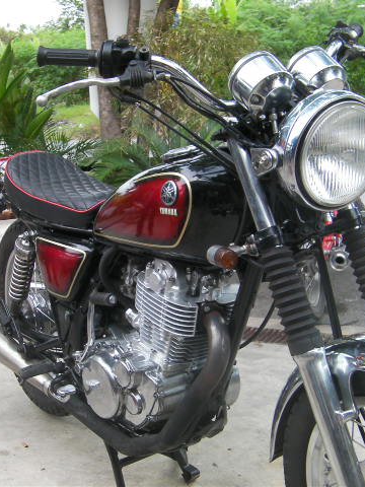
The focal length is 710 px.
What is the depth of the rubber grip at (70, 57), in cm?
134.0
